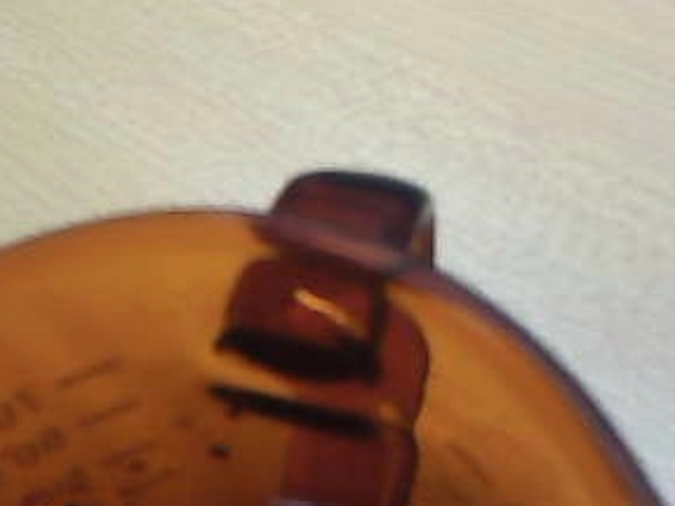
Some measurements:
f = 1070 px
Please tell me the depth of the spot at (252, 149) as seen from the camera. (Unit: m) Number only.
0.162
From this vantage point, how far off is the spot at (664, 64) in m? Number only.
0.166
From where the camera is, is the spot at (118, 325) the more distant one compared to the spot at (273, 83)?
no
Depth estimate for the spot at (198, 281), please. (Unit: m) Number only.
0.077
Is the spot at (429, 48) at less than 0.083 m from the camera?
no
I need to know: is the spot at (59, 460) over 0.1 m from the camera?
no
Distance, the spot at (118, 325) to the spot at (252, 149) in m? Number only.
0.087
